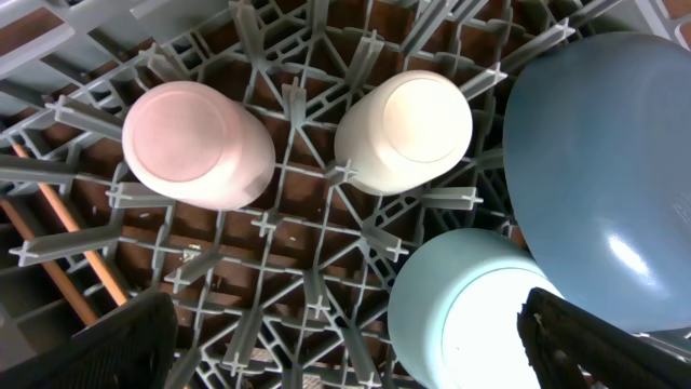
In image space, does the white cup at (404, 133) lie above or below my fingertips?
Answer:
The white cup at (404, 133) appears above the fingertips in the photo.
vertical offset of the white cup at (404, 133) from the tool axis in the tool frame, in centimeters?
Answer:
The up/down offset of the white cup at (404, 133) from the tool axis, in the tool frame, is 2.5 cm up.
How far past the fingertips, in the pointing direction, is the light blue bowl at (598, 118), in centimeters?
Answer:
11.5 cm ahead.
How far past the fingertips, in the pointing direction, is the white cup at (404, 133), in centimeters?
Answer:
10.1 cm ahead.
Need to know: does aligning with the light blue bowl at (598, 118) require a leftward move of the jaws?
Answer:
No
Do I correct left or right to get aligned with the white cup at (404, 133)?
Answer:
Right.
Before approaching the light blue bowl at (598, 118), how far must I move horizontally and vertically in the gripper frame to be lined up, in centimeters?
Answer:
Move the gripper 13.7 cm right and 3.0 cm up.
